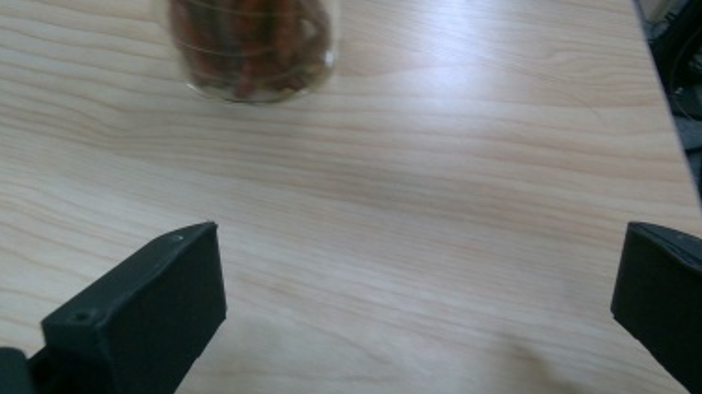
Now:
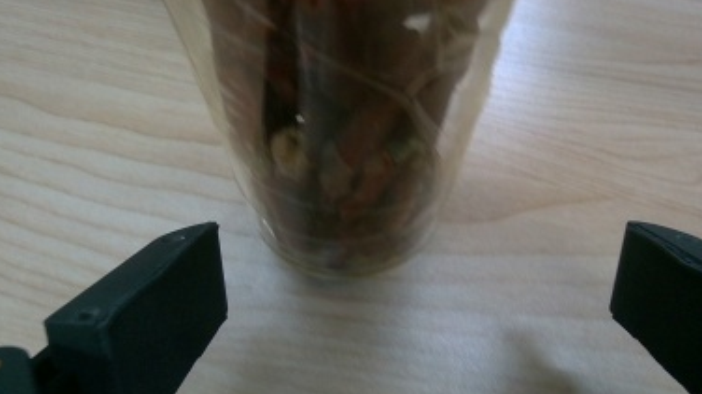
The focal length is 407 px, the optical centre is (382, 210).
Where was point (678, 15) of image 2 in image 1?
out of view
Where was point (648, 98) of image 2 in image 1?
[516, 4]
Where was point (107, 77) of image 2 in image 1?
out of view
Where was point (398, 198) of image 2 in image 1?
[279, 13]
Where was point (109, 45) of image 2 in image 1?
out of view
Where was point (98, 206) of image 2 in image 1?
[35, 57]
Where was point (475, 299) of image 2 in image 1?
[355, 122]
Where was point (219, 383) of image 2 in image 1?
[139, 170]
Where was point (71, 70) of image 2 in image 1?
out of view
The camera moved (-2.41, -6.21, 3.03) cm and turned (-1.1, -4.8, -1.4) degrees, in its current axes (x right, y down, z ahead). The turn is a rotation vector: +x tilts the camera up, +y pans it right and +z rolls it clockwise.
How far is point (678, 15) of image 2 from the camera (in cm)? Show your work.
Match in image 1: out of view, so can't triangulate
Depth ≈ 20.7 cm
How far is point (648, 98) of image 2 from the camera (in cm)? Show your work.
Match in image 1: (516, 4)
Lens distortion: small
Corrected for the turn = (516, 4) rotated by (1.1, 4.8, 1.4) degrees = (562, -9)
Parallax in y = -9 − 98 = -107 px
Pixels from centre = -9 − 210 = -219 px
Depth = (focal length × move down − pixels from centre × move ahead) / parallax = (407 × (-6.21) − (-219) × 3.03) / (-107) = (-2527.47 − (-663.57)) / (-107) = -1863.9 / (-107) = 17.4 cm
